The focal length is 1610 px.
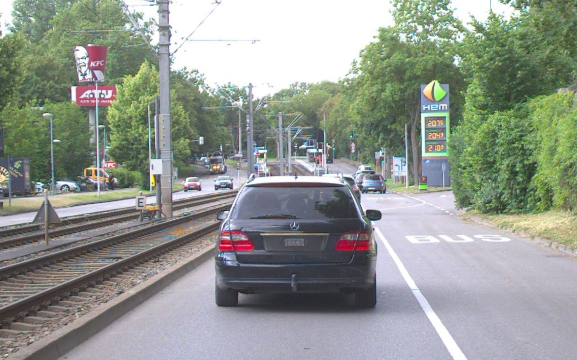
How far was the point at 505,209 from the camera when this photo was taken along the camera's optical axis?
50.5m

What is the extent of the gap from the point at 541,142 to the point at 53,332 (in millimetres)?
33642

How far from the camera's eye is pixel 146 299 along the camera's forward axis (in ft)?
58.8

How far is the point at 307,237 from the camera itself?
646 inches

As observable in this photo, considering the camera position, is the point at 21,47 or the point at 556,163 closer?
the point at 556,163

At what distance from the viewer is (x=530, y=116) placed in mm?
48673

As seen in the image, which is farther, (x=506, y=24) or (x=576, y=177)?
(x=506, y=24)

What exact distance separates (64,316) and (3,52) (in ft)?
204

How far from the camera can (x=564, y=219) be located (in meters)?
39.8

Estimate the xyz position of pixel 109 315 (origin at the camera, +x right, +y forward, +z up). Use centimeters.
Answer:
(-171, 1543, -128)

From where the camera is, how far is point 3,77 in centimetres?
7596

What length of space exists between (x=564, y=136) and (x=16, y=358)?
28093 mm

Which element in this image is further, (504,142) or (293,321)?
(504,142)

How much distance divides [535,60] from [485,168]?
4702 mm

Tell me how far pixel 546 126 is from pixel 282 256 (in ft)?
105

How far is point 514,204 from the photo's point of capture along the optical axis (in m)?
49.5

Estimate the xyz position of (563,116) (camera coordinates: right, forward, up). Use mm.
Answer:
(7525, 44052, 1741)

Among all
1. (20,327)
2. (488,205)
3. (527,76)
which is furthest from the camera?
(488,205)

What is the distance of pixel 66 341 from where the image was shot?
43.1 feet

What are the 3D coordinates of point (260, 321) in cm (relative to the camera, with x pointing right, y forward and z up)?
(-28, 1639, -143)

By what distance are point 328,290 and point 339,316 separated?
0.39 metres

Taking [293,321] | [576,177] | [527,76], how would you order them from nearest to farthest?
[293,321], [576,177], [527,76]

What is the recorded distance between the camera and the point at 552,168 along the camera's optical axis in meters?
46.7
